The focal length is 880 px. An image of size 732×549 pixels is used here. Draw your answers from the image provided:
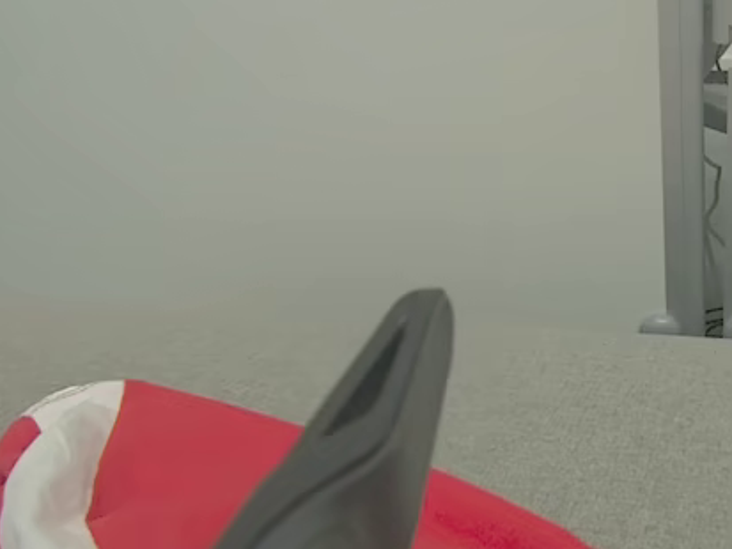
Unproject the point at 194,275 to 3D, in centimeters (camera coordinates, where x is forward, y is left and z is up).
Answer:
(102.3, 17.6, 0.2)

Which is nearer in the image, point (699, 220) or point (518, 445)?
point (518, 445)

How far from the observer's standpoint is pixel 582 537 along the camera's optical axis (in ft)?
1.069

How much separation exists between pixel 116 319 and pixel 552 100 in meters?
0.373

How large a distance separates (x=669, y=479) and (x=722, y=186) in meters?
0.434

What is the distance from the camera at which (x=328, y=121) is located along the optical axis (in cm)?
85.5

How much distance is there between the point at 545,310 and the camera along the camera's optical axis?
82.7 cm

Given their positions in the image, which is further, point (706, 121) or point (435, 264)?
point (435, 264)

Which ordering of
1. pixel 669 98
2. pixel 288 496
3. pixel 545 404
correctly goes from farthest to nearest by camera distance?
pixel 669 98
pixel 545 404
pixel 288 496

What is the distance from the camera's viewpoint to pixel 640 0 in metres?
0.666

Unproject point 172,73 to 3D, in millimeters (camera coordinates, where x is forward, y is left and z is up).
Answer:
(915, 184, 197)

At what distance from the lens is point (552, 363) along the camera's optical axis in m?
0.466

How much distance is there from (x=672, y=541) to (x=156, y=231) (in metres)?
0.789

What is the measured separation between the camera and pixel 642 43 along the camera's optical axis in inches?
26.82

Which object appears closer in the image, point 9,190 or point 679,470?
point 679,470

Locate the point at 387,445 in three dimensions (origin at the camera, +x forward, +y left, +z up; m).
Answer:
(0.086, -0.002, -0.016)

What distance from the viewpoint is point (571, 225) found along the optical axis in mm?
782

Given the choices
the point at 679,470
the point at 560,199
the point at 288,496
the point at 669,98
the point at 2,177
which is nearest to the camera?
the point at 288,496

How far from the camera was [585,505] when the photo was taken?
1.126 ft

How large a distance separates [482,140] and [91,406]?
459mm

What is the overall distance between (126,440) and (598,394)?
0.203 meters

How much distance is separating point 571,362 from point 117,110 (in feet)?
2.137

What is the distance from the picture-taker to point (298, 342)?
0.533 metres
